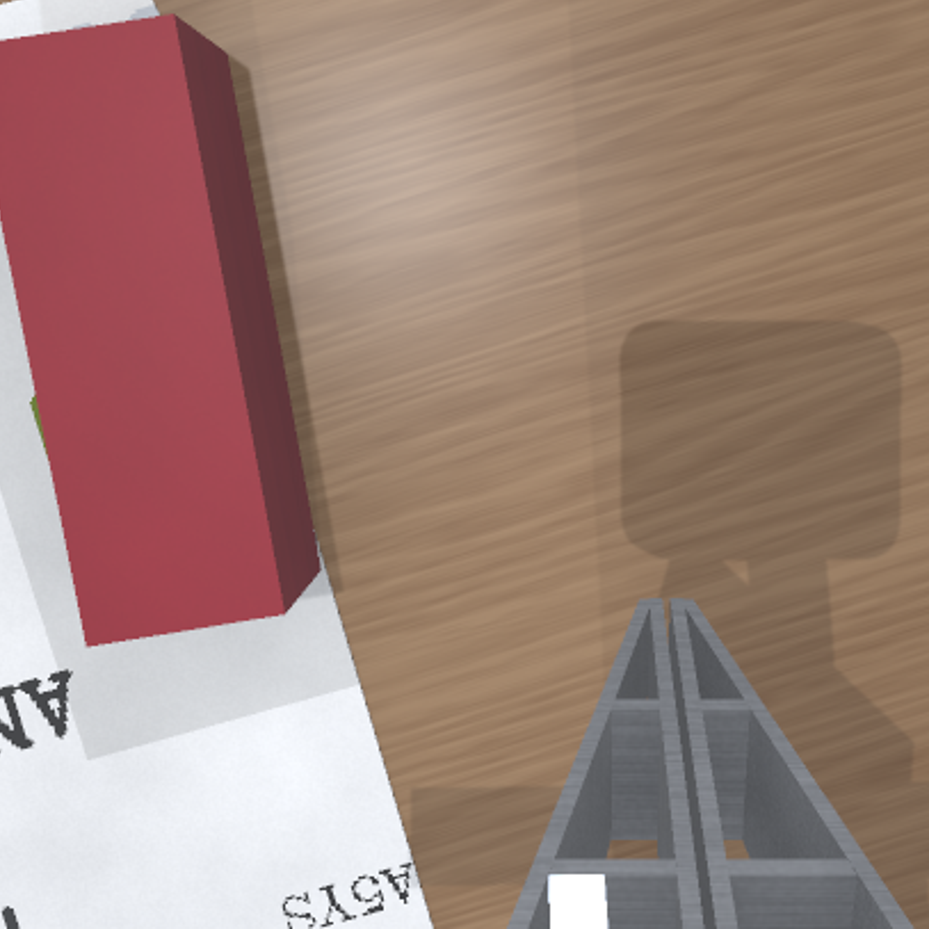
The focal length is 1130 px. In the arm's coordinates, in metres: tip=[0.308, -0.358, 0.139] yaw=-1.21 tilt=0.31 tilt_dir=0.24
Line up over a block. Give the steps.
Block: pixel (147, 325)
Going straight down, the gripper lands at: (627, 529)
Offset right in the image: about -0.086 m
Offset up in the image: about 0.043 m
Image right, in the arm's axes = (cos(yaw), sin(yaw)) = (cos(-1.21), sin(-1.21)) = (0.353, -0.936)
Image up, in the arm's axes = (-sin(yaw), cos(yaw)) = (0.936, 0.353)
Move = offset right * image right + offset up * image up = -0.086 * (0.353, -0.936) + 0.043 * (0.936, 0.353) = (0.010, 0.096) m
New position = tip + move = (0.308, -0.358) + (0.010, 0.096) = (0.318, -0.262) m
Distance to move = sqrt(0.010^2 + 0.096^2) = 0.097 m
Lined up before moving (within 0.02 m)? 0.097 >= 0.02, so no
